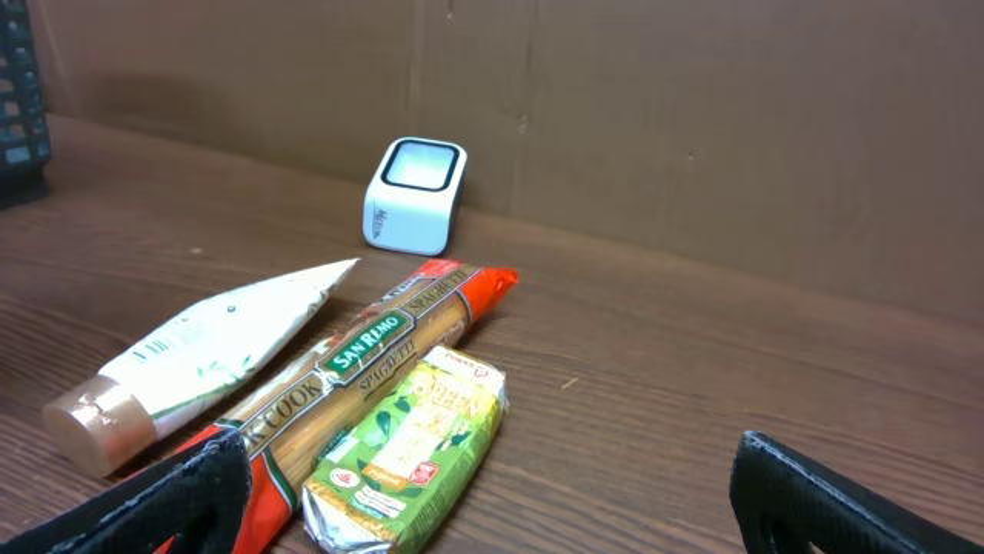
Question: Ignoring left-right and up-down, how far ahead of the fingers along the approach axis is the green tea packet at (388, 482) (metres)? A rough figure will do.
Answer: 0.11 metres

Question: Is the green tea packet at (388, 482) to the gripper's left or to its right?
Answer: left

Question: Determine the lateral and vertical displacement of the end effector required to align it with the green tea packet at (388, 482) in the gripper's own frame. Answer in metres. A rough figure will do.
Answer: 0.05 metres to the left, 0.13 metres down

